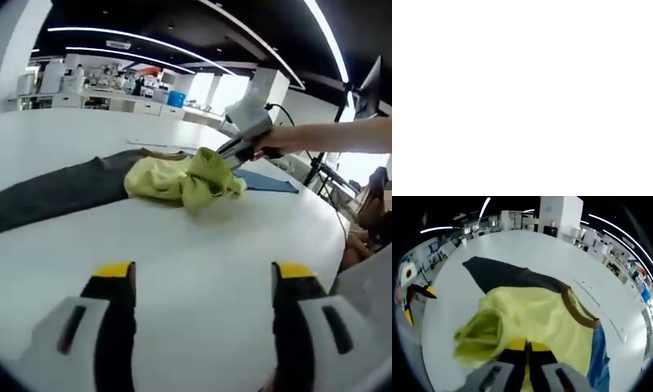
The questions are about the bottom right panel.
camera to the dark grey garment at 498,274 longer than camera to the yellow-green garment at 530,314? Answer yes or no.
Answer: yes
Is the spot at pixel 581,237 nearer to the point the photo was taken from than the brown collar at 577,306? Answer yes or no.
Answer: no
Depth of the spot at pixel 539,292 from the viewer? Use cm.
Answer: Along the camera's viewing axis, the spot at pixel 539,292 is 19.6 centimeters out.
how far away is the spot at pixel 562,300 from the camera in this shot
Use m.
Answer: The distance from the camera to the spot at pixel 562,300 is 0.193 meters.
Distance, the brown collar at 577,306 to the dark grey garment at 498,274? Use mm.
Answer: Going straight from the brown collar at 577,306 to the dark grey garment at 498,274 covers 246 millimeters.
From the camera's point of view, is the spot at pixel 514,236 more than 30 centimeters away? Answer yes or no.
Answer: yes
